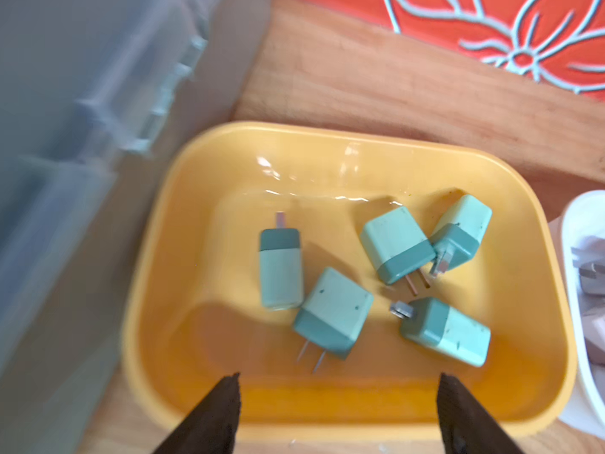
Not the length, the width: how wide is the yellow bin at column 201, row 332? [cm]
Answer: 16.6 cm
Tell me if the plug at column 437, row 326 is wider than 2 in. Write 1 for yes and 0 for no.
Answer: 0
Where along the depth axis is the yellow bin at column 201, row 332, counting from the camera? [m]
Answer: 0.194 m
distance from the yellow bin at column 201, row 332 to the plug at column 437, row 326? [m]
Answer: 0.156 m
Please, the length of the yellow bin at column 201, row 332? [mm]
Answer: 245 mm
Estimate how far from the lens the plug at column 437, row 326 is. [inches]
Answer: 7.2 in
